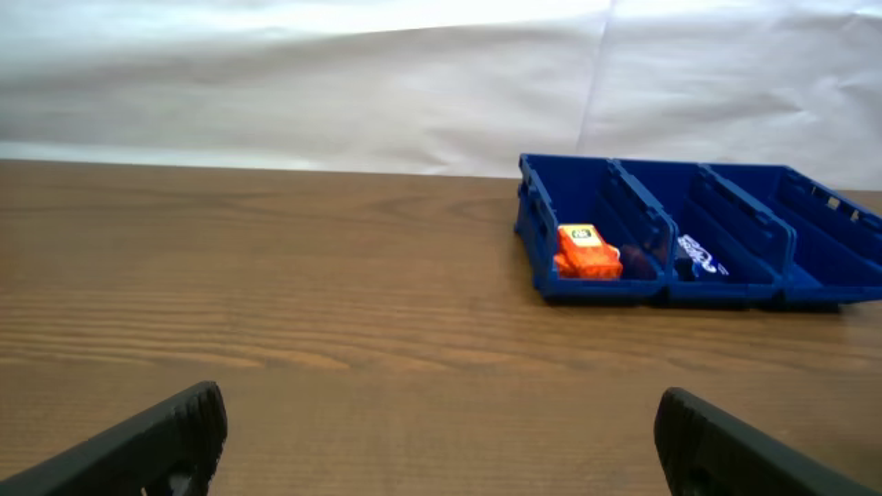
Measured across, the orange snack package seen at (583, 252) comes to 1.9 inches.
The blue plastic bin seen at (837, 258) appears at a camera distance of 15.6 inches.
